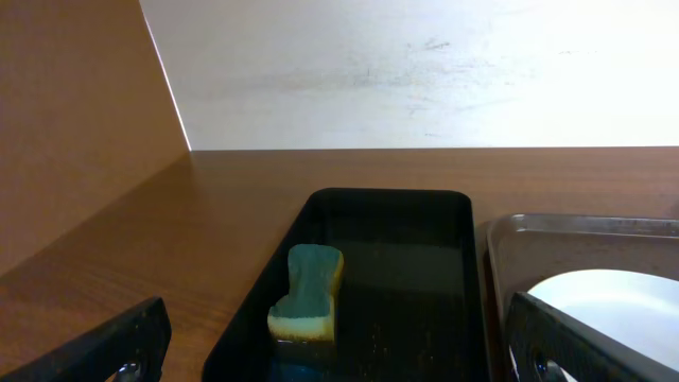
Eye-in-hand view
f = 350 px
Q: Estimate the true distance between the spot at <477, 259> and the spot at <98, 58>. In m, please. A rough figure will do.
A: 0.61
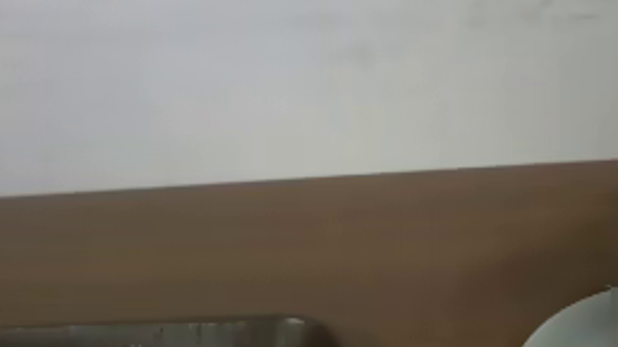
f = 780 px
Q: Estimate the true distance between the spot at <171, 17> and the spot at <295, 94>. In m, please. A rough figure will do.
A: 0.10
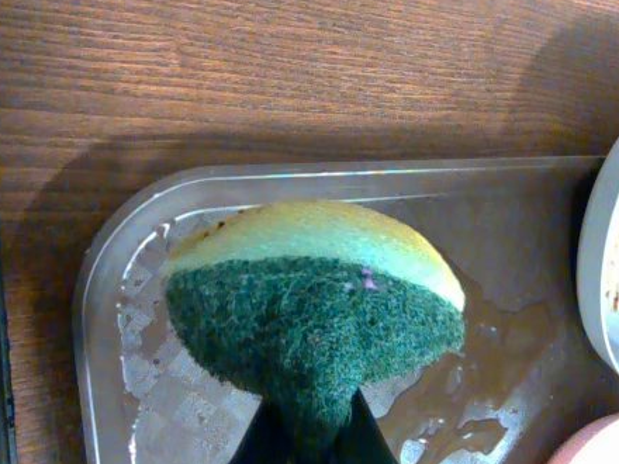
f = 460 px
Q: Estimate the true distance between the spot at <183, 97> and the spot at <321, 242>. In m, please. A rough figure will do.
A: 0.11
